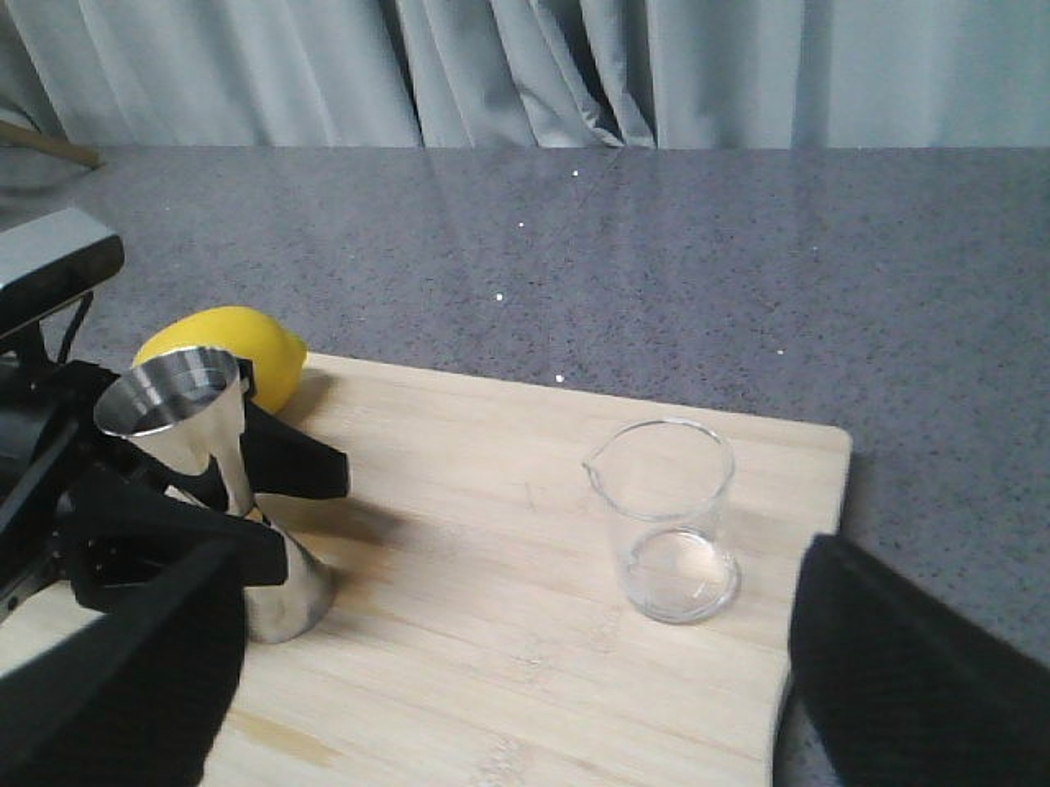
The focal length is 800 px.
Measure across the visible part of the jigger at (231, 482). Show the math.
Real size ≈ 12.2 cm
Edge pixels: (144, 362), (325, 610)
Size in the image = sqrt((325 - 144)^2 + (610 - 362)^2) = 307 px
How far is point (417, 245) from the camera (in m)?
0.613
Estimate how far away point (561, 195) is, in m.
0.634
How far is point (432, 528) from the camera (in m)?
0.355
